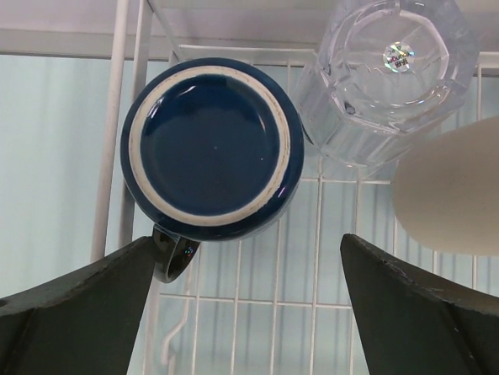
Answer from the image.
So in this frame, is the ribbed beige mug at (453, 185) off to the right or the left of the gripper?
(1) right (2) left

1

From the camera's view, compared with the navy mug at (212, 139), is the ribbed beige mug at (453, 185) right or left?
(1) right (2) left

1

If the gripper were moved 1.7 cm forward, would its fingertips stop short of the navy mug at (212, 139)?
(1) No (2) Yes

2

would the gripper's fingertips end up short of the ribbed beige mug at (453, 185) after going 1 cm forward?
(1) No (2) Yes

2

